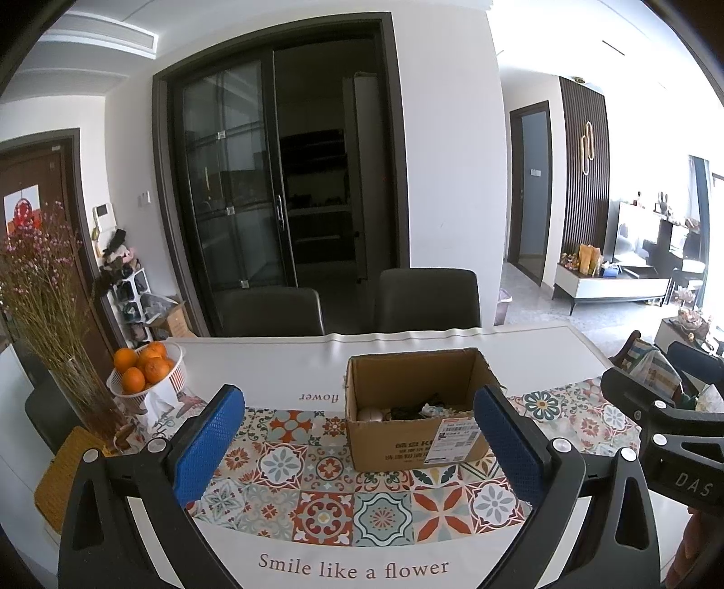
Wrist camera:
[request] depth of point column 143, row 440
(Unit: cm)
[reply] 39.9
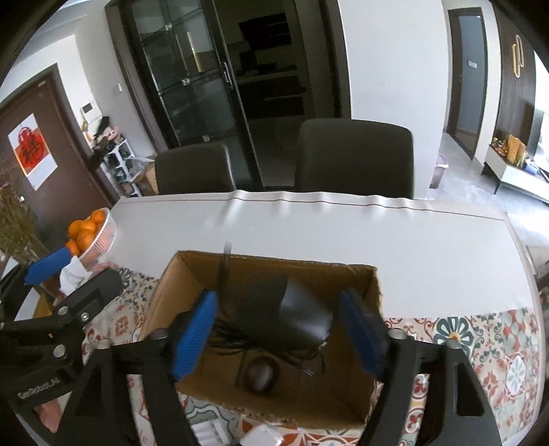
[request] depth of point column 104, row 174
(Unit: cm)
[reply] 149.5
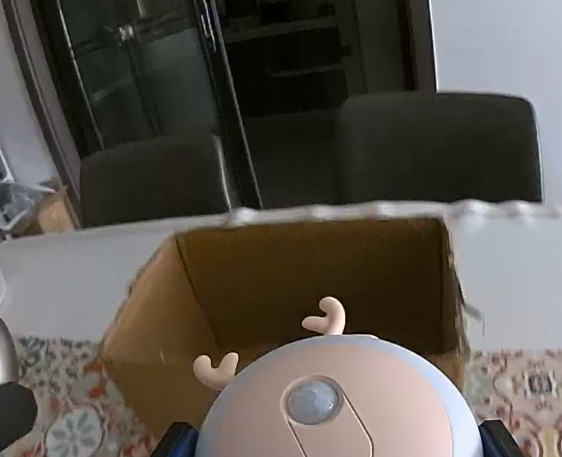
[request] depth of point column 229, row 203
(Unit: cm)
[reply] 80.4
